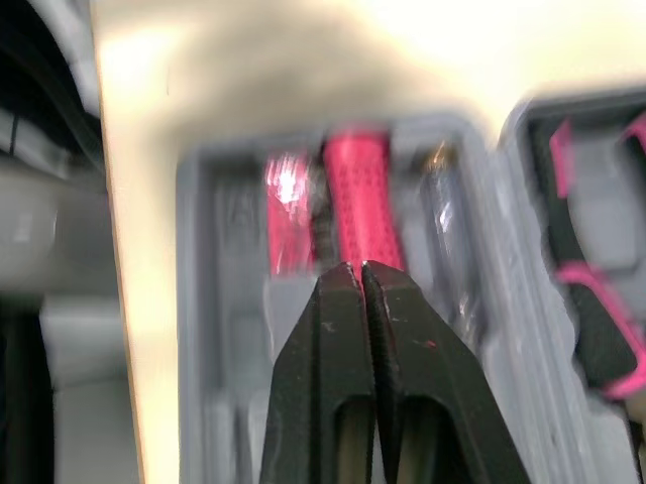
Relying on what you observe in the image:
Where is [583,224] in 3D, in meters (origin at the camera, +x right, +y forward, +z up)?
(0.095, 0.146, 0.006)

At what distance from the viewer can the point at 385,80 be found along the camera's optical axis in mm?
182

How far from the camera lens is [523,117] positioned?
0.158 metres

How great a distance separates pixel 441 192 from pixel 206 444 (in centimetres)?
12.6

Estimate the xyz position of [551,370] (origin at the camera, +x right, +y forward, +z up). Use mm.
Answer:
(75, 130, -43)

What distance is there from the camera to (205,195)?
0.158 metres

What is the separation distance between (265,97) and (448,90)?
8.4cm

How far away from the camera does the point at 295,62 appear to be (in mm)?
189

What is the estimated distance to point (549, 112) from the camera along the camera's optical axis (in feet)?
0.500

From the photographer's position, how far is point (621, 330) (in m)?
0.130

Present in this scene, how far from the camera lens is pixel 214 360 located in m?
0.147

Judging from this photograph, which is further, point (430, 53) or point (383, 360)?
point (430, 53)

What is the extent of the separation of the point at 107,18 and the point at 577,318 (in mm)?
261

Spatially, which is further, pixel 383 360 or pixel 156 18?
pixel 156 18

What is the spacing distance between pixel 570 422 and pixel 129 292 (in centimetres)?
17.3

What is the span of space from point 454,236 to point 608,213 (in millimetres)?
58

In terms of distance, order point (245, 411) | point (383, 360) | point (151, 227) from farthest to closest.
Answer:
point (151, 227) > point (245, 411) > point (383, 360)

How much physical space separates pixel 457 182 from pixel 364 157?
1.46 inches

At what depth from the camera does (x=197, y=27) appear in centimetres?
20.1

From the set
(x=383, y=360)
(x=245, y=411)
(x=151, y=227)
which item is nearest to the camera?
(x=383, y=360)

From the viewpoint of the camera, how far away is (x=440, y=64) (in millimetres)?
181

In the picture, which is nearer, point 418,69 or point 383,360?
point 383,360

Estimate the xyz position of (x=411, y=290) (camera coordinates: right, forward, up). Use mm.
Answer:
(16, 75, -9)
